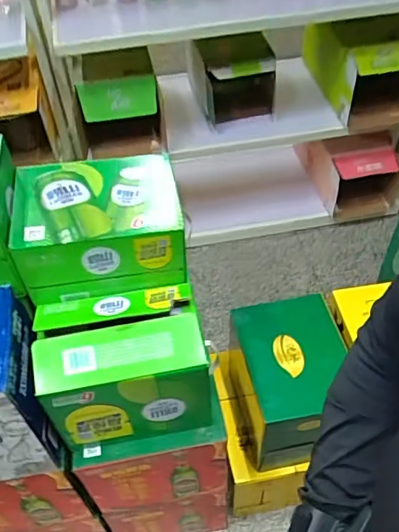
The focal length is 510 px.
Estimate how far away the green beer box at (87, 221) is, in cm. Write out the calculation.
Endpoints: (8, 231), (185, 231)
Real span: about 31.1 cm
Span in the image = 185 - 8 = 177 px
Depth = focal length * real span / span in the image = 510 * 31.1 / 177 = 89.6 cm
